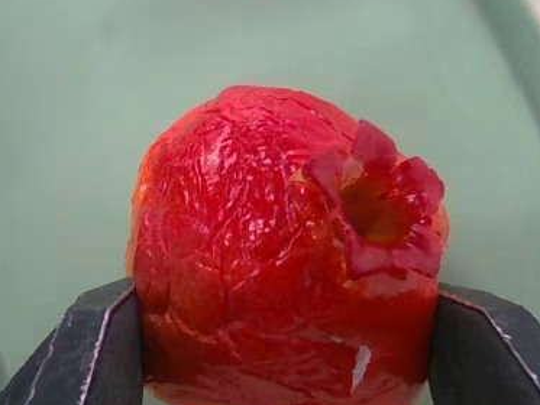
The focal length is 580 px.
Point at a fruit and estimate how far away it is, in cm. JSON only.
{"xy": [285, 259], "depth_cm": 7.7}
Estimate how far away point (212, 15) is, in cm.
19.4
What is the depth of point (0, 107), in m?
0.190
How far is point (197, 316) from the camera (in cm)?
8.2
